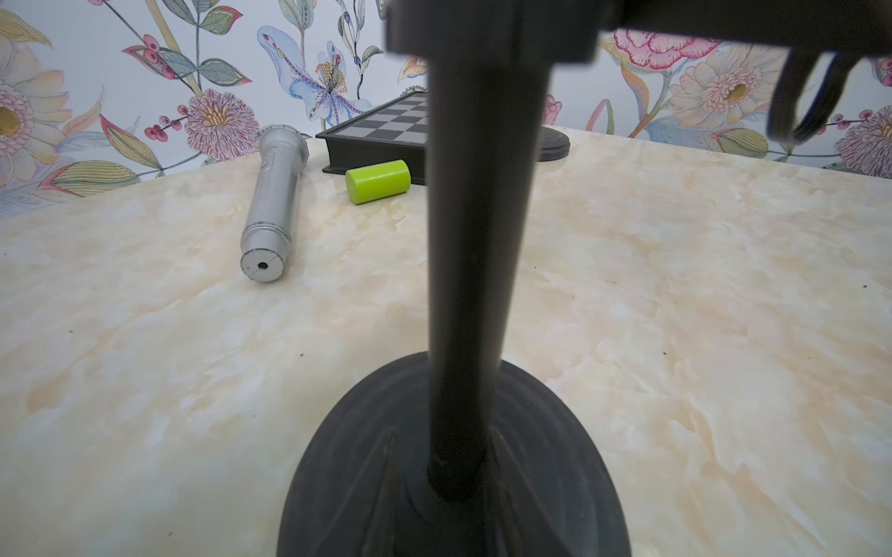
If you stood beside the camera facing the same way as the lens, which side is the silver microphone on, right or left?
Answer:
left
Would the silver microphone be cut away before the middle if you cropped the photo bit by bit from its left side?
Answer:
yes
